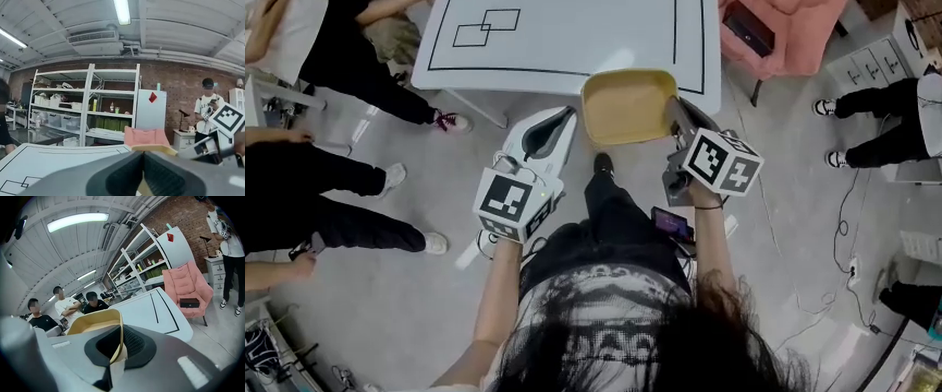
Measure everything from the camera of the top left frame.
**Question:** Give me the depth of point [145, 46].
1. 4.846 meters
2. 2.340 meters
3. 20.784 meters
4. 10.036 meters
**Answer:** 2

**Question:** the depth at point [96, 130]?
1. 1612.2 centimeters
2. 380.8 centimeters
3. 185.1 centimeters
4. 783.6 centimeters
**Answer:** 3

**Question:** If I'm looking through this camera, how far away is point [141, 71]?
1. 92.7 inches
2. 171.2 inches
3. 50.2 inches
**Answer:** 1

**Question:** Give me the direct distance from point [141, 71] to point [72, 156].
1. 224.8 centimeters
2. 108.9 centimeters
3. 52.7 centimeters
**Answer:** 1

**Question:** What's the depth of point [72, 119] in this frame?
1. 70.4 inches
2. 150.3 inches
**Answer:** 1

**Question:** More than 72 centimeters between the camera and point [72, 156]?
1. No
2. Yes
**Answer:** 1

